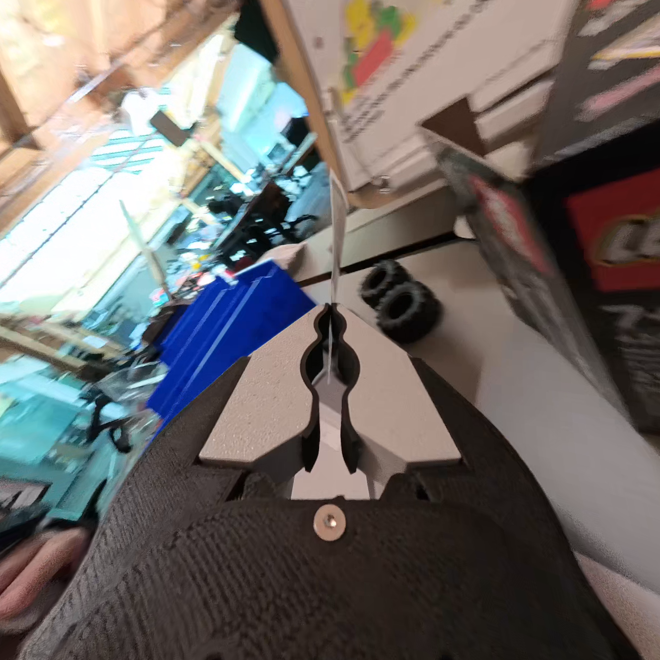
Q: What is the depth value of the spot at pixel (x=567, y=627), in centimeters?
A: 4 cm.
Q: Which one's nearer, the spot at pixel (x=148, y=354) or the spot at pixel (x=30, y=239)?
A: The spot at pixel (x=148, y=354).
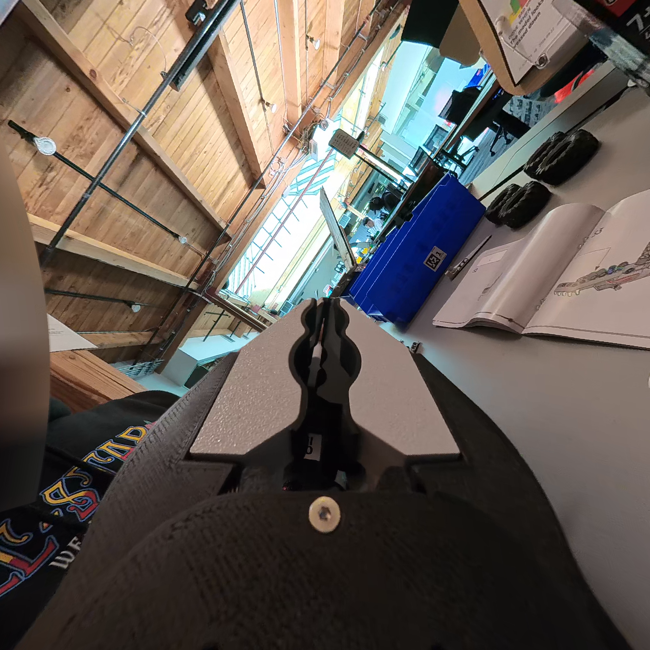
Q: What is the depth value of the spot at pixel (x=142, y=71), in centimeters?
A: 248 cm.
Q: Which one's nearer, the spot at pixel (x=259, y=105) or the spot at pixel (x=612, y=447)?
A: The spot at pixel (x=612, y=447).
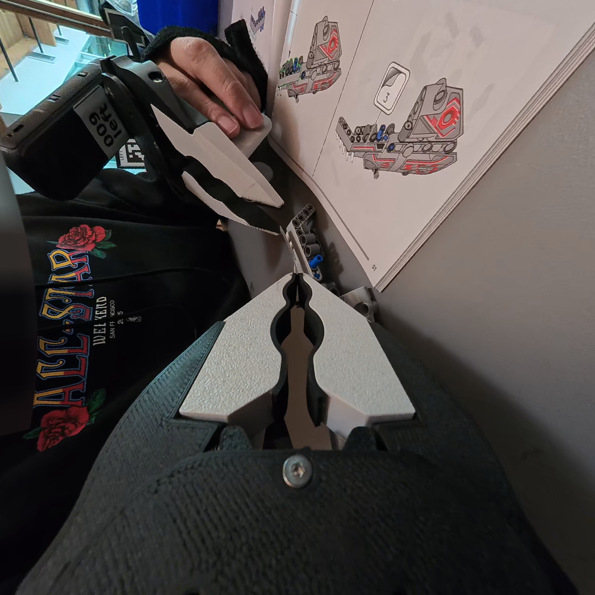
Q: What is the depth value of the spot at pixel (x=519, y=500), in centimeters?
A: 9 cm.
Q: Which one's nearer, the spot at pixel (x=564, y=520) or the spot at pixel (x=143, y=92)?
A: The spot at pixel (x=564, y=520).
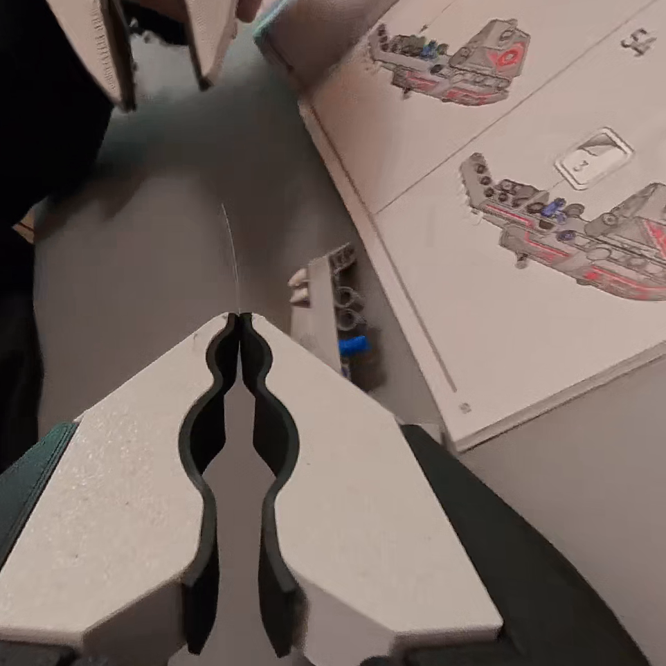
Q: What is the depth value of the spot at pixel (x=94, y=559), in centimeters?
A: 7 cm.
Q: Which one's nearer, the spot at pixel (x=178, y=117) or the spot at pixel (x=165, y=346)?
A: The spot at pixel (x=165, y=346).
